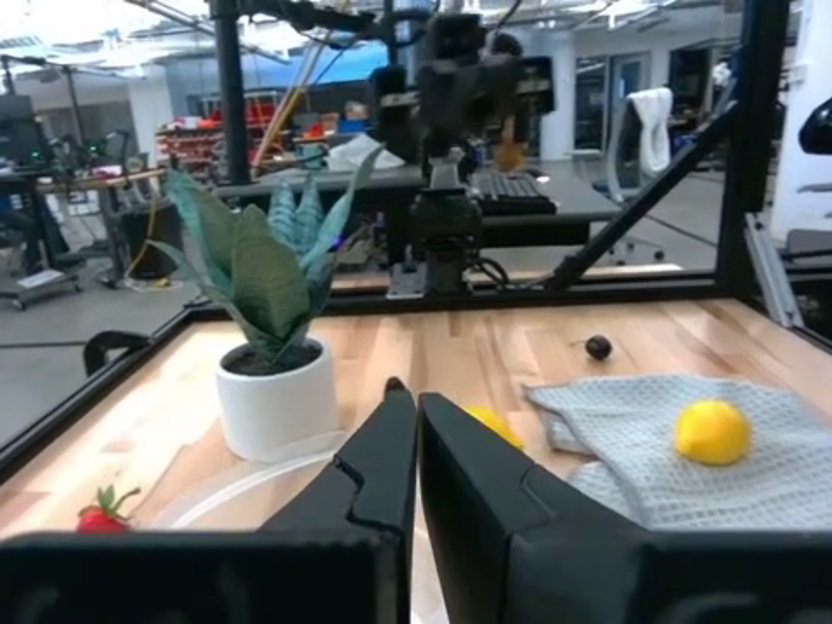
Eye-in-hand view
(1) how far is the lemon near x=711, y=427 in front of gripper along the direction its pointing
Give it in millimeters. Number only.
Solution: 220
(2) Give the along-axis distance from the fingertip plane to the potted plant. Give it in millimeters. Number only.
Solution: 273
(3) Before grasping the potted plant, does the gripper need to go left?
Solution: yes
(4) In the end effector frame, what up/down move lines me up with the lemon near x=711, y=427? Give it in millimeters. Number only. Use signs: + is up.
Solution: -134
